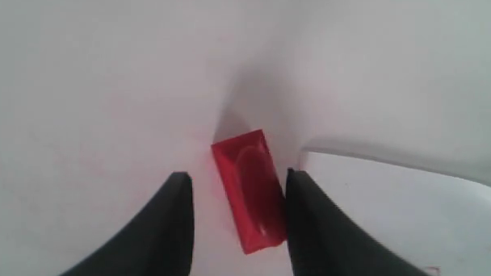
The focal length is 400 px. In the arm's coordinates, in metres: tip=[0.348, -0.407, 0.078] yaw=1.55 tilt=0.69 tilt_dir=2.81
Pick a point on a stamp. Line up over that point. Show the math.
Stamp: at (249, 189)
Going straight down, the gripper lands at: (208, 204)
Gap right in the image: about 0.008 m
Gap up in the image: about 0.004 m
Image right, in the arm's axes = (cos(yaw), sin(yaw)) = (cos(1.55), sin(1.55)) = (0.021, 1.000)
Image up, in the arm's axes = (-sin(yaw), cos(yaw)) = (-1.000, 0.021)
Move = gap right * image right + gap up * image up = 0.008 * (0.021, 1.000) + 0.004 * (-1.000, 0.021) = (-0.004, 0.008) m
Goal = tip + move = (0.348, -0.407) + (-0.004, 0.008) = (0.344, -0.399) m
Distance to move = sqrt((-0.004)^2 + 0.008^2) = 0.009 m
Lined up to begin with (within 0.02 m)? 0.009 < 0.02, so yes
